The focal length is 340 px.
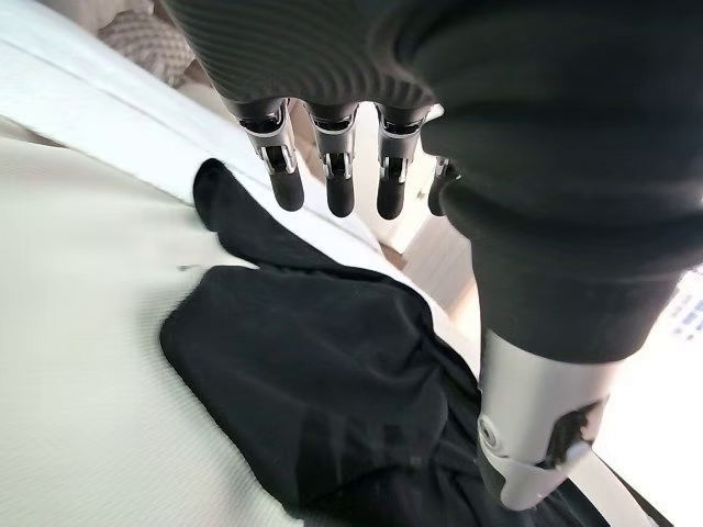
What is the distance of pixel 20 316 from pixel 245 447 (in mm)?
113

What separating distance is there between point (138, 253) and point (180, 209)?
11.4cm

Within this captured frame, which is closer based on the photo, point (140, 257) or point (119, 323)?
point (119, 323)

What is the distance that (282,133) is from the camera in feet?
0.436

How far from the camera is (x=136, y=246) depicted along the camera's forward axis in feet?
0.764

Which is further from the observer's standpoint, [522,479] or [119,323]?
[119,323]

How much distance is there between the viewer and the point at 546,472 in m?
0.084

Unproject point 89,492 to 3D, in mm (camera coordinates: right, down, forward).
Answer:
(-93, 72, 117)

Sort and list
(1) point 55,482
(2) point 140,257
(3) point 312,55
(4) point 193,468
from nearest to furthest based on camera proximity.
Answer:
1. (3) point 312,55
2. (1) point 55,482
3. (4) point 193,468
4. (2) point 140,257

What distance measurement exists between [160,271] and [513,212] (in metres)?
0.230

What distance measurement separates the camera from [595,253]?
0.051 meters

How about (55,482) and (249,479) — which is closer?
(55,482)

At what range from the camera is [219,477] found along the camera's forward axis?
14.9 centimetres

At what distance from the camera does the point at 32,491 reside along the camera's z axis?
108 mm

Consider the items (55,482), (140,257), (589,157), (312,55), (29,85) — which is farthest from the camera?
(29,85)

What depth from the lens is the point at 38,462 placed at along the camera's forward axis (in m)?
0.113

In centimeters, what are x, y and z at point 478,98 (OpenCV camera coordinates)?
(1.7, -2.7, 5.1)

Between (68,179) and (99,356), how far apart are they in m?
0.174

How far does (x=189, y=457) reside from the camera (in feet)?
0.483

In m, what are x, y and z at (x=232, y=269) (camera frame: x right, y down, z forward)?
(-0.105, -0.011, 0.280)

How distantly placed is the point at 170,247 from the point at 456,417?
0.919ft

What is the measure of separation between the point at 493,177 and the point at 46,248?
22.7cm

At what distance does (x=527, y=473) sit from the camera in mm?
86
